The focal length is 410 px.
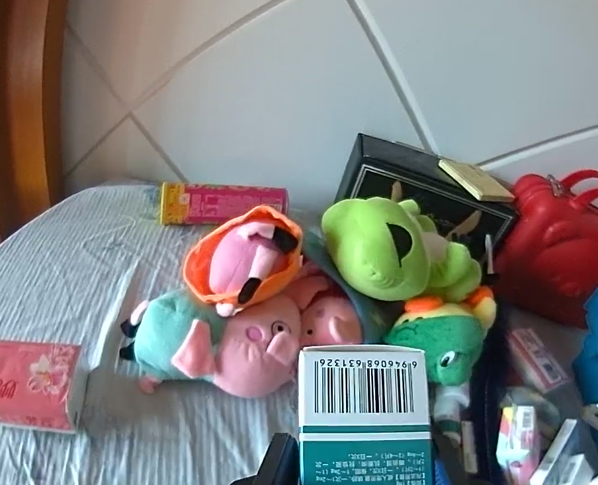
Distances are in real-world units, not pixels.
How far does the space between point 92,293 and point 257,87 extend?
0.415m

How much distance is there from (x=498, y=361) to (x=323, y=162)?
17.92 inches

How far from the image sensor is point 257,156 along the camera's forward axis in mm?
746

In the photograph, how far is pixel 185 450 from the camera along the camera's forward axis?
0.370 metres

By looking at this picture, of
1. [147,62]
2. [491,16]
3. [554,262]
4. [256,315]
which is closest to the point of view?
[256,315]

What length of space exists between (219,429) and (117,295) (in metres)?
0.243

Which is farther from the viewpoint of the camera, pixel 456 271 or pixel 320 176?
pixel 320 176

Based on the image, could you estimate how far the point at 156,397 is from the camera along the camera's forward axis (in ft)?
1.356

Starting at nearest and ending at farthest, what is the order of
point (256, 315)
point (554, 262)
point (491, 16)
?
point (256, 315) < point (491, 16) < point (554, 262)

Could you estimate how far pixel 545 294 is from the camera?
638 millimetres

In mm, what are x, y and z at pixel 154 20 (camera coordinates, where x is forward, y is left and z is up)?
(601, 256, 393)

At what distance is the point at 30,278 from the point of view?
0.510 m

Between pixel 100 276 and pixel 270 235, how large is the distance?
290 millimetres

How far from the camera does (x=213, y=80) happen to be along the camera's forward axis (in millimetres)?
666

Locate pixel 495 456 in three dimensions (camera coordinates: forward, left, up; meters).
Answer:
(0.398, -0.233, -0.250)

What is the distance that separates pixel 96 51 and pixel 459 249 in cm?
69.5

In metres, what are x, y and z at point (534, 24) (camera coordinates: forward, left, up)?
(0.536, -0.360, 0.395)

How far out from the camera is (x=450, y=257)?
1.468 ft

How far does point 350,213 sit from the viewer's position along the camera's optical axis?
0.457m

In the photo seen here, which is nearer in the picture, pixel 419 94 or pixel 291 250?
pixel 291 250

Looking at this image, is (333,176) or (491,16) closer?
(491,16)

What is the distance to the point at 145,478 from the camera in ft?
1.104

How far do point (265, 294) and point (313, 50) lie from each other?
42.3 cm
